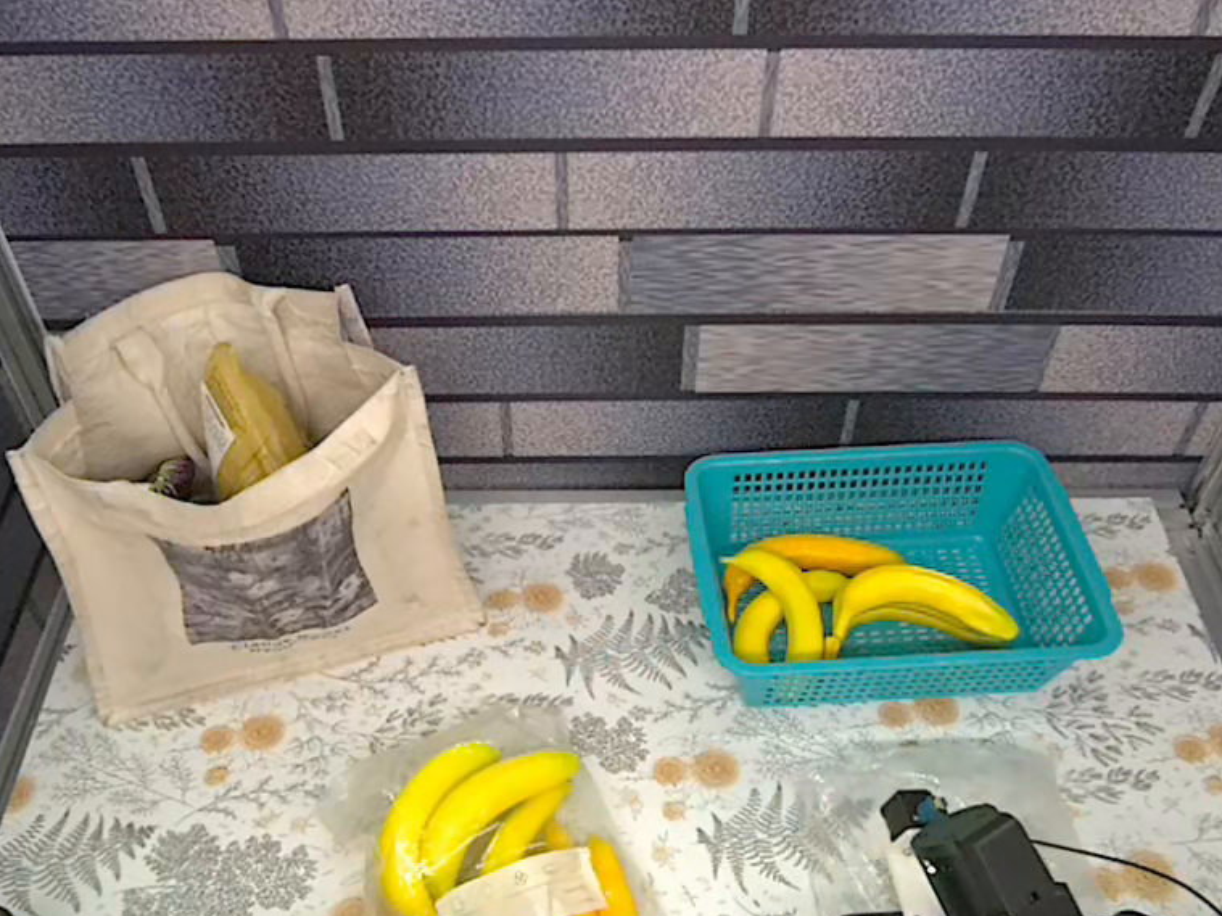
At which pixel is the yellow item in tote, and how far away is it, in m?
(266, 430), 0.957 m
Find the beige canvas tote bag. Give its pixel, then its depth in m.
(355, 551), 0.987 m
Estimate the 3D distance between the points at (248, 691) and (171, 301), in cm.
36.0
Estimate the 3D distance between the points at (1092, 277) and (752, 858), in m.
0.618
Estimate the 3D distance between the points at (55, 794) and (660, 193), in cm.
74.1
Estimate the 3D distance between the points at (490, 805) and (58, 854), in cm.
37.7
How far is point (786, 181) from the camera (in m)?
1.006
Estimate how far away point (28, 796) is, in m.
1.020
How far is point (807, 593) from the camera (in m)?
1.096
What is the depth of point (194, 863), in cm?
97.3
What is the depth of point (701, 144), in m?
0.979
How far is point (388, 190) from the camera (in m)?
1.008
